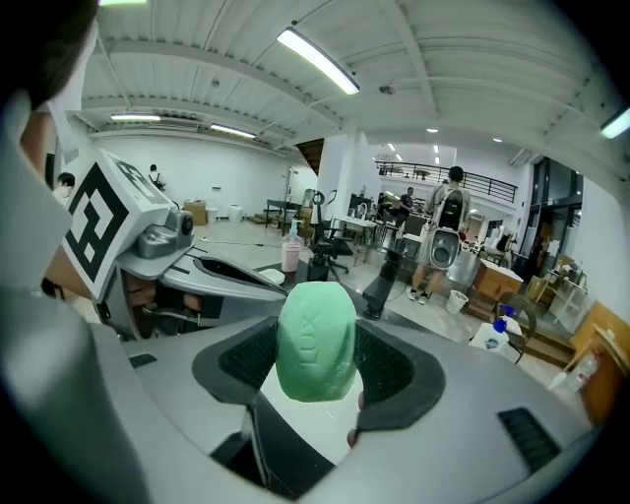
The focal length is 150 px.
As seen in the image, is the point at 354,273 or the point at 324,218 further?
the point at 324,218

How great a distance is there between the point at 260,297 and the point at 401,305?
2.023 metres

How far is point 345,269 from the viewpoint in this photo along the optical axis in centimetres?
231.5

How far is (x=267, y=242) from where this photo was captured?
3092 mm

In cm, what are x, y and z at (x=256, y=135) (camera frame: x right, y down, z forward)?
(-163.6, -301.7, 332.7)

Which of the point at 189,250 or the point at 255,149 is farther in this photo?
the point at 255,149

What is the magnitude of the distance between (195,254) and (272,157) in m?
6.091

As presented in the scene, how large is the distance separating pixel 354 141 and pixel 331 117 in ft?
2.314

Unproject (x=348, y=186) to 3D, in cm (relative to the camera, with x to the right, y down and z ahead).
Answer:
(65.1, -122.7, 288.0)

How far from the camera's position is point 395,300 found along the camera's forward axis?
5.715ft

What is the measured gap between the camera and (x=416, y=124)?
1.773 m

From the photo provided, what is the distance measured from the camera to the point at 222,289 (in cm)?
9.1

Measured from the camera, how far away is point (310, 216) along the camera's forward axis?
3862 mm

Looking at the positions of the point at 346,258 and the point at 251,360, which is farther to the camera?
the point at 346,258

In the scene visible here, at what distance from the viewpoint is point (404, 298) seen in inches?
70.79

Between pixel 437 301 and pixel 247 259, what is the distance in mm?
2950

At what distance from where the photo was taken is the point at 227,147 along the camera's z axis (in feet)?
12.674

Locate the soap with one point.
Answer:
[315, 326]
